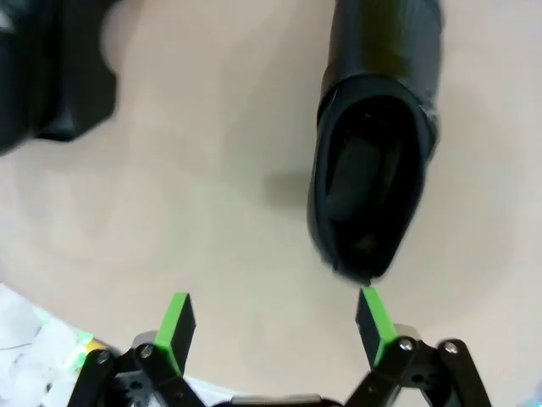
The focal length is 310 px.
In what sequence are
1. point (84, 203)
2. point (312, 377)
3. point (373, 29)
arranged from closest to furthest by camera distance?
point (373, 29)
point (84, 203)
point (312, 377)

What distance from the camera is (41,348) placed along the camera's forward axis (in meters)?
0.565

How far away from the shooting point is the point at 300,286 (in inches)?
12.00

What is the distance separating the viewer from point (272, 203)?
0.280 m

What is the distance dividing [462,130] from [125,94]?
0.315m

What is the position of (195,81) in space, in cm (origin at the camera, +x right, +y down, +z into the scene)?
(-6.7, -11.4, 25.4)

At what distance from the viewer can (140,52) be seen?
0.827ft

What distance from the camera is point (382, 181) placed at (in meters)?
0.185

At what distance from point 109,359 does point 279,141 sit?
213 millimetres

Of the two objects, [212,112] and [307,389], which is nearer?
[212,112]

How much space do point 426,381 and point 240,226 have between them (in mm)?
227

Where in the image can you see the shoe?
[377,143]

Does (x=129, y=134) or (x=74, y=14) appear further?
(x=129, y=134)

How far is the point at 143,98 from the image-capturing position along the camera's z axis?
10.56 inches

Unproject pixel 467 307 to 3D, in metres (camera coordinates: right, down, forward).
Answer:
(0.215, 0.106, 0.277)

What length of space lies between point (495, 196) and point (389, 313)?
0.527ft

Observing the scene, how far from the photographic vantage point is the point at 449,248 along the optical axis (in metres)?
0.259

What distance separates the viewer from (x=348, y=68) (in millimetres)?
150
